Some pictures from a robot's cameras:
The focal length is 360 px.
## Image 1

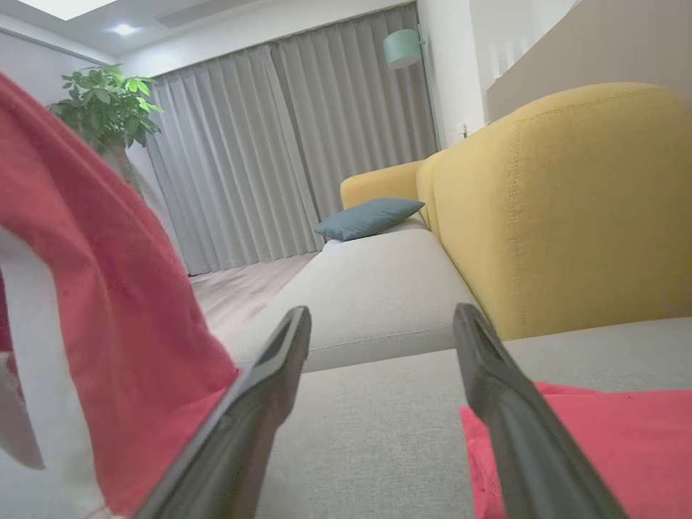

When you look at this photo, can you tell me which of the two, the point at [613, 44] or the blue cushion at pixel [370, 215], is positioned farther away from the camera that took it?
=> The blue cushion at pixel [370, 215]
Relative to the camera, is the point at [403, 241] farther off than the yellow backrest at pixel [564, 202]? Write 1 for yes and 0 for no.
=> 1
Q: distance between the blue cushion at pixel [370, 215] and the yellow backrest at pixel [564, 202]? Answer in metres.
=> 1.35 m
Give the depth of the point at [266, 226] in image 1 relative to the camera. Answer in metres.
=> 4.07 m
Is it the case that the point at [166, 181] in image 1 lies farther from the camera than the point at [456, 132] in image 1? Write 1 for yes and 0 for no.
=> 1
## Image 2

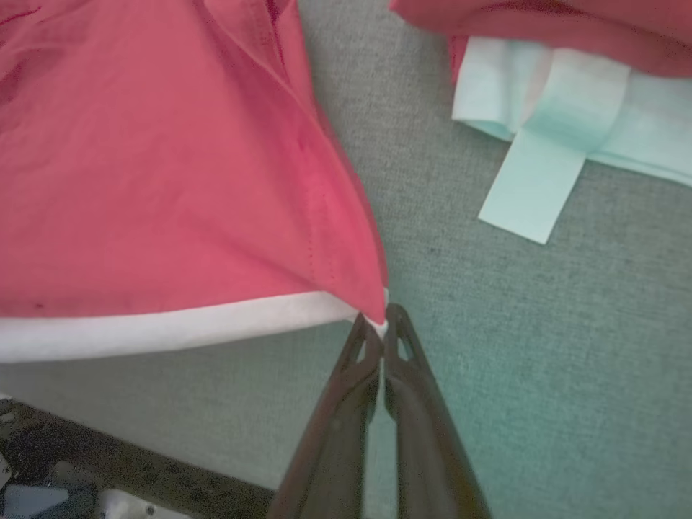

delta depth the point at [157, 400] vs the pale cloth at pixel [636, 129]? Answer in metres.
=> 0.06 m
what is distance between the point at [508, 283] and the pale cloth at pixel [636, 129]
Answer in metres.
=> 0.07 m
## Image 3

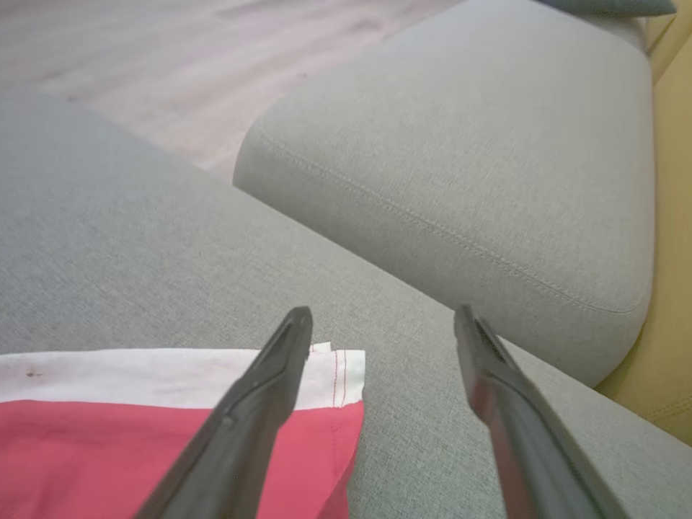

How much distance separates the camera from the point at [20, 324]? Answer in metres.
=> 0.23 m
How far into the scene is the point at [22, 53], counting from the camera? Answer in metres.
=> 1.26 m
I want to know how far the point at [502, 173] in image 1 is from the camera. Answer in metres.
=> 0.53 m
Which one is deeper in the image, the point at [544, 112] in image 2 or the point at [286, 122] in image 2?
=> The point at [286, 122] in image 2
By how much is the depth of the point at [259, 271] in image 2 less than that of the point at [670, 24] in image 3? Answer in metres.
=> 0.85 m
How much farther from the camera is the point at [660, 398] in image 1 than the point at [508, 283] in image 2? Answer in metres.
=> 0.10 m
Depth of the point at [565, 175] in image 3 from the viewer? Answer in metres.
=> 0.45 m
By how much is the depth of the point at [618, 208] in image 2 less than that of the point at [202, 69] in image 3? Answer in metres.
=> 1.19 m
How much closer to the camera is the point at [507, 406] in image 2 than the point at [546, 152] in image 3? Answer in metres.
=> 0.35 m
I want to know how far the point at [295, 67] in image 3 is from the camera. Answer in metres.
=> 1.40 m
